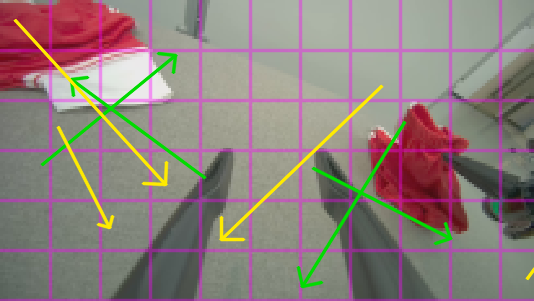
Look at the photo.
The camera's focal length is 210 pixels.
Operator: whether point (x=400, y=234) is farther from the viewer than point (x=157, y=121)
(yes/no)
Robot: yes
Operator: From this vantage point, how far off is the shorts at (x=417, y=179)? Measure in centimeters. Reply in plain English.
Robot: The shorts at (x=417, y=179) sits 27.7 centimetres from the camera.
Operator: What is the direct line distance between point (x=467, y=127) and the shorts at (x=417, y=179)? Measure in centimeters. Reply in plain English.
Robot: The 3D distance between point (x=467, y=127) and the shorts at (x=417, y=179) comes to 288.4 centimetres.
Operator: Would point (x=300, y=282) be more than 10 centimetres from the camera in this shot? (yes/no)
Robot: yes
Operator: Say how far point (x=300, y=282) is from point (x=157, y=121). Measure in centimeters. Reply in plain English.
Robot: A straight line from point (x=300, y=282) to point (x=157, y=121) would be 22.8 centimetres long.
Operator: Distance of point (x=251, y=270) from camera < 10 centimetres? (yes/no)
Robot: no
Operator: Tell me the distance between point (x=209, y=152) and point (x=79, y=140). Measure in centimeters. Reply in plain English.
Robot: From point (x=209, y=152) to point (x=79, y=140) it is 12.3 centimetres.
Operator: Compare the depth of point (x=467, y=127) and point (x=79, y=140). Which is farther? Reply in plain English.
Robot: Seen from the camera, of point (x=467, y=127) and point (x=79, y=140) the further one is point (x=467, y=127).
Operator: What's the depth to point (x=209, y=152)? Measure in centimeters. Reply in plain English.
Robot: From where the picture was taken, point (x=209, y=152) is about 23.1 centimetres away.
